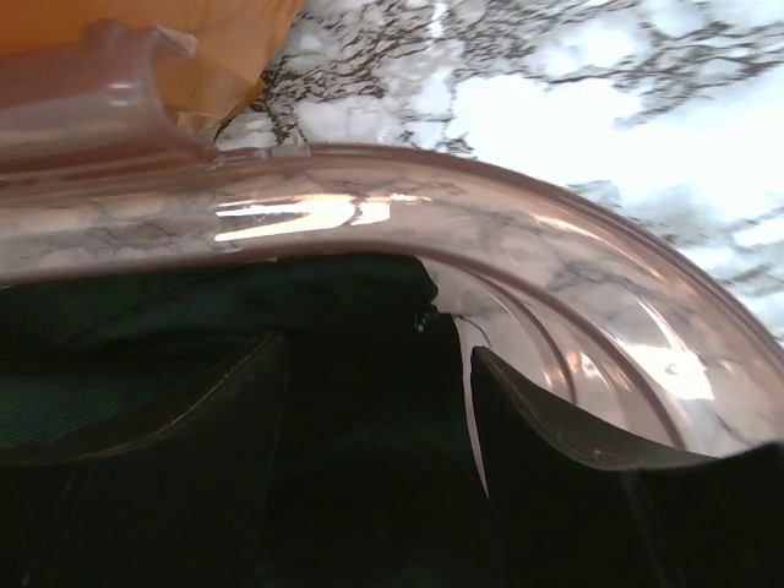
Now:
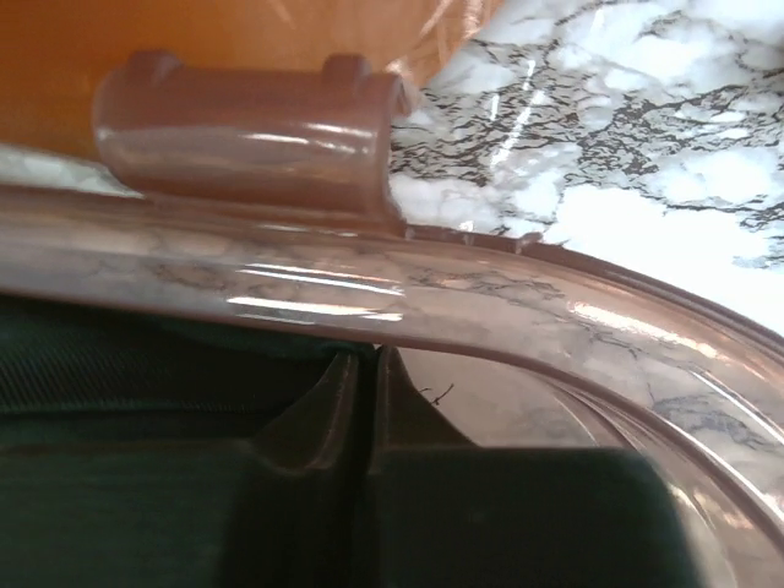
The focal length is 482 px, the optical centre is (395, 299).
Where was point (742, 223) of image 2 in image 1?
[616, 85]
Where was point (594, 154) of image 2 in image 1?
[476, 46]
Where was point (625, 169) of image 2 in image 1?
[506, 55]
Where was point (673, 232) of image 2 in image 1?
[557, 106]
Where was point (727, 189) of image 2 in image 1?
[598, 56]
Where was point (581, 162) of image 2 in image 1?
[465, 56]
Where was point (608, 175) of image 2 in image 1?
[491, 64]
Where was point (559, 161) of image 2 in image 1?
[445, 59]
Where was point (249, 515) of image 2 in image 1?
on the gripper
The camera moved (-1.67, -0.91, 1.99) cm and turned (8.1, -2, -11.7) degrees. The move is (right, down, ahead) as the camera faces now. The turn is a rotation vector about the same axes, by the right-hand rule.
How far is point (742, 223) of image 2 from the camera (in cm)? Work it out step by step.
Same point in image 1: (616, 85)
Lens distortion: small
Without the rotation = (616, 85) rotated by (-8.1, 2, 11.7) degrees = (658, 207)
Disparity in x = 658 - 742 = -84 px
Pixels from centre = 658 - 395 = 263 px
Depth = (focal length × move right - pixels from centre × move ahead) / disparity = (482 × (-1.67) - 263 × 1.99) / (-84) = (-804.94 - 523.37) / (-84) = -1328.31 / (-84) = 15.8 cm
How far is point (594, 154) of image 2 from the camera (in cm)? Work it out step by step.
Same point in image 1: (476, 46)
Lens distortion: small
Without the rotation = (476, 46) rotated by (-8.1, 2, 11.7) degrees = (529, 147)
Disparity in x = 529 - 594 = -65 px
Pixels from centre = 529 - 395 = 134 px
Depth = (focal length × move right - pixels from centre × move ahead) / disparity = (482 × (-1.67) - 134 × 1.99) / (-65) = (-804.94 - 266.66) / (-65) = -1071.6 / (-65) = 16.5 cm
